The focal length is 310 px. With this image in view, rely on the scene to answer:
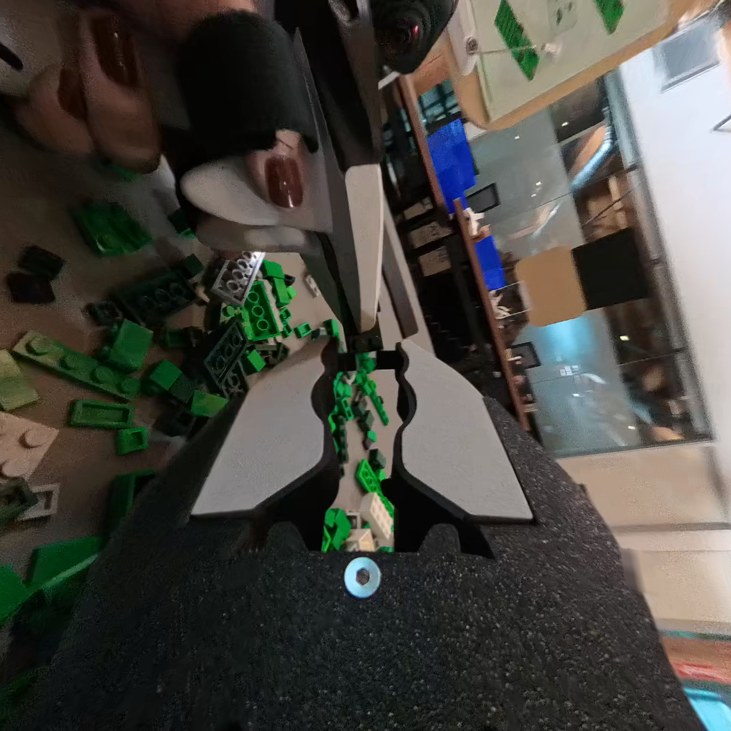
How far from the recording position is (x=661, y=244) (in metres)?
2.903

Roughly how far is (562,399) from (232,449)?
13.709ft

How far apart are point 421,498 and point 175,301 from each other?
126mm

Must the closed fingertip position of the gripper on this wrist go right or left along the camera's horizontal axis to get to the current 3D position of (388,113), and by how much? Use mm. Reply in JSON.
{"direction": "right", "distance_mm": 117}

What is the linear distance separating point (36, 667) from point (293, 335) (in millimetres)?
164

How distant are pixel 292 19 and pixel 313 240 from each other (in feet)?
0.199

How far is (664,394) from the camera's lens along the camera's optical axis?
125.39 inches

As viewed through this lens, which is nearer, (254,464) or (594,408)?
(254,464)

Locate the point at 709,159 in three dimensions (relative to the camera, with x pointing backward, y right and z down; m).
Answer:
(-2.655, 2.981, -1.781)

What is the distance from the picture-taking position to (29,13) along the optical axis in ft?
0.252

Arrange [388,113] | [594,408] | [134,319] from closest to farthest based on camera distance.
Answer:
[134,319] < [388,113] < [594,408]

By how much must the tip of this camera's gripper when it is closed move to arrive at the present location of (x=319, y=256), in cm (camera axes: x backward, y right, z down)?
(1.2, -2.0, -3.7)

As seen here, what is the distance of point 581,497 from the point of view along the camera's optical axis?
6.6 cm

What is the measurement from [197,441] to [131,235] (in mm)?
93

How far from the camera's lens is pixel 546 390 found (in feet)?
11.742

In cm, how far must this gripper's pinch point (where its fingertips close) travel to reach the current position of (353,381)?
11.3

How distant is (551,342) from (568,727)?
402.0 cm

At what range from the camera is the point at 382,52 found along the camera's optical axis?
155 millimetres

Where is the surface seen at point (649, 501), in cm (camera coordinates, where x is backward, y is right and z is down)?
(-338.1, 313.3, 149.6)

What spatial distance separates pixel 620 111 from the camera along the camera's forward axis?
2.859 m

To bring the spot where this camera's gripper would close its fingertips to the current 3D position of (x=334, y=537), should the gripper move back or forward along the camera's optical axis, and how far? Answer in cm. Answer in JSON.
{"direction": "forward", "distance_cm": 3.2}

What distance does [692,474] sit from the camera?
318.5 cm

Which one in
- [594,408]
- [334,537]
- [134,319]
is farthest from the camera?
[594,408]

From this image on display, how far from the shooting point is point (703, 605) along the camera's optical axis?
11.075 ft

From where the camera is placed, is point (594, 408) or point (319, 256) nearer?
point (319, 256)

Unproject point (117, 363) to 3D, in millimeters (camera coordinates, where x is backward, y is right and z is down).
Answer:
(-102, -83, -1)
